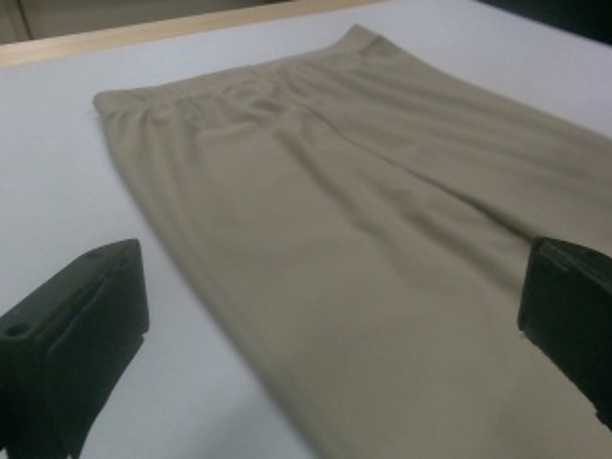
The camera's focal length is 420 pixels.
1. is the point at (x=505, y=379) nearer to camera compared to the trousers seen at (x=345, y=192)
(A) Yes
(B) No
A
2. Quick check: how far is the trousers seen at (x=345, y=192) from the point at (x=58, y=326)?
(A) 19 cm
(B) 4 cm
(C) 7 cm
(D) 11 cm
A
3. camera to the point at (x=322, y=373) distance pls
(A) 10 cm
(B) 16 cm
B
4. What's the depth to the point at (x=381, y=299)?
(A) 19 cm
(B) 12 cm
A
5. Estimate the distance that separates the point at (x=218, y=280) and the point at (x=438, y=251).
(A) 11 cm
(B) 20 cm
A
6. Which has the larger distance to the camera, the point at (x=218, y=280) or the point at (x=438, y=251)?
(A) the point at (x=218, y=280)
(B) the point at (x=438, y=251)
B
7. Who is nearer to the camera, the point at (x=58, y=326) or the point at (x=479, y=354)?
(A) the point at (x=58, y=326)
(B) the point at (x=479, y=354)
A
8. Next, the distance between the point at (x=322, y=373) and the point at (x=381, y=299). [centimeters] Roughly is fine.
5 cm
